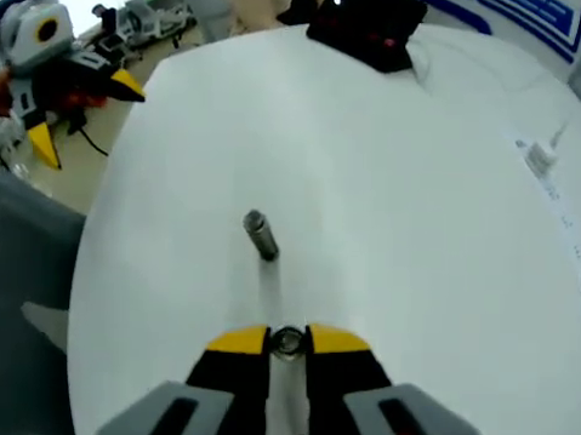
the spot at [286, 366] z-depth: 16cm
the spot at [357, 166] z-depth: 24cm
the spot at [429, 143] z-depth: 25cm
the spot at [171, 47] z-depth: 259cm
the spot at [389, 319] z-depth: 17cm
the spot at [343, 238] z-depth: 20cm
